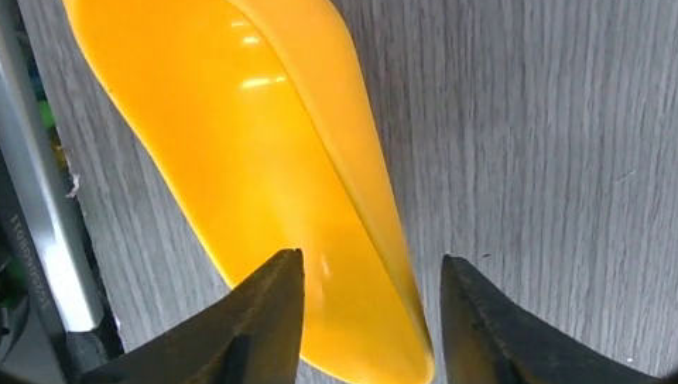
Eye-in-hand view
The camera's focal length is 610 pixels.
Operator: 0.07 m: is the point at x=517, y=6 farther than that from the camera? Yes or no?
Robot: Yes.
Operator: Which of the point at x=451, y=244 and the point at x=307, y=236 is at the greater distance from the camera?
Robot: point at x=451, y=244
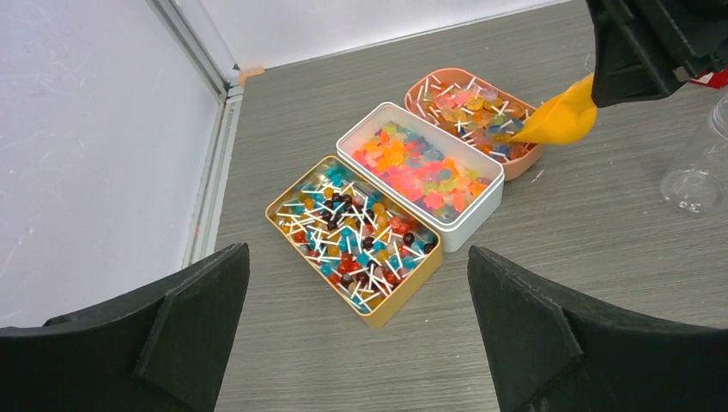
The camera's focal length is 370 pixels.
Operator: 0.2 m: is the point at x=608, y=84 farther than that from the camera? Yes or no?
Robot: Yes.
Operator: Which of the point at x=597, y=332 and the point at x=549, y=277 is at the greater distance from the camera?
Robot: point at x=549, y=277
